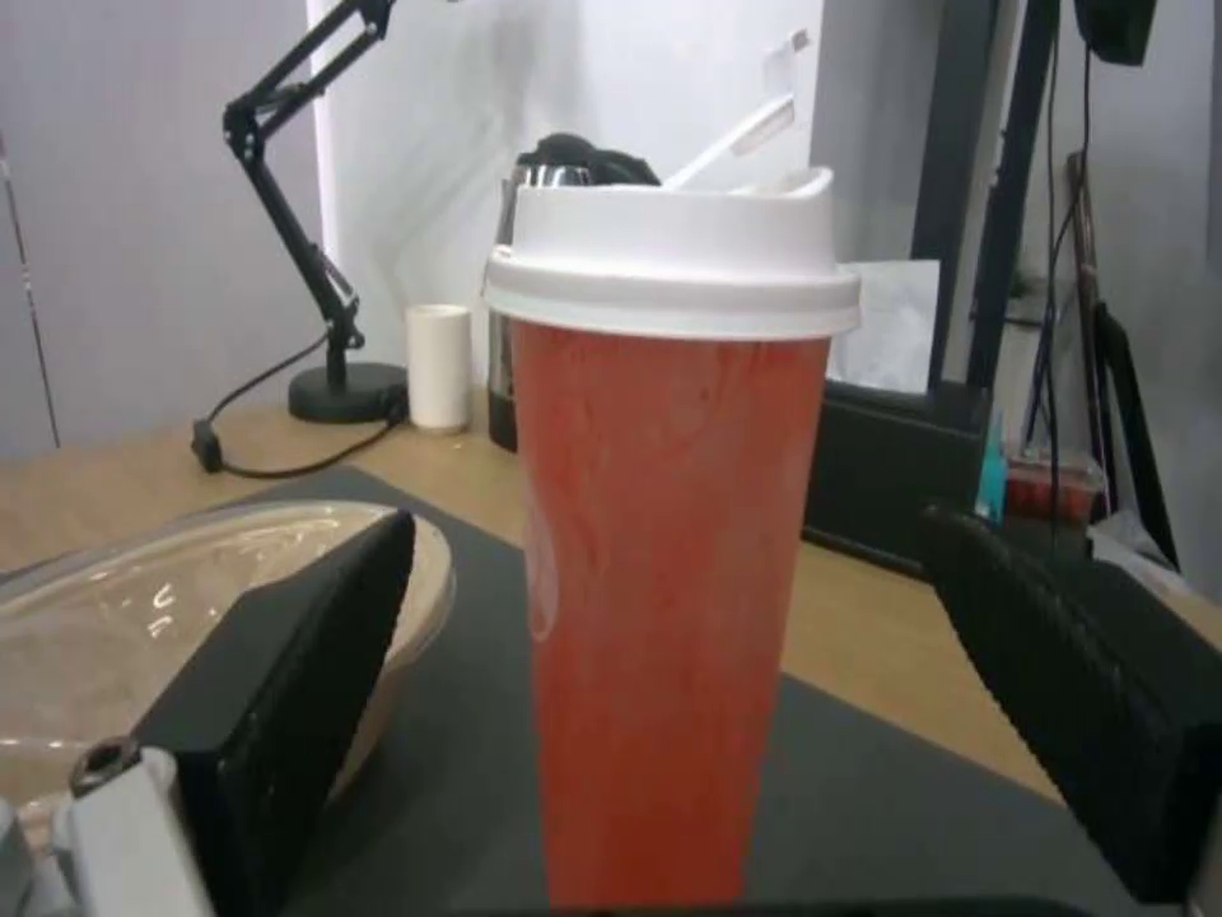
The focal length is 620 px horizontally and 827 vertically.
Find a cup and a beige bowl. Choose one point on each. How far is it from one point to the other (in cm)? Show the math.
Cup: at (439, 329), depth: about 66.6 cm
Beige bowl: at (103, 625), depth: about 26.3 cm
Gap in the image plane: about 16.3 cm
Depth gap = 66.6 - 26.3 = 40.3 cm
Straight-line distance = sqrt(gap in the image plane^2 + depth gap^2) = sqrt(16.3^2 + 40.3^2) = 43.5 cm
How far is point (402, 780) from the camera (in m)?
0.286
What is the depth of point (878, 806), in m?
0.284
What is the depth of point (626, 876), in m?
0.161
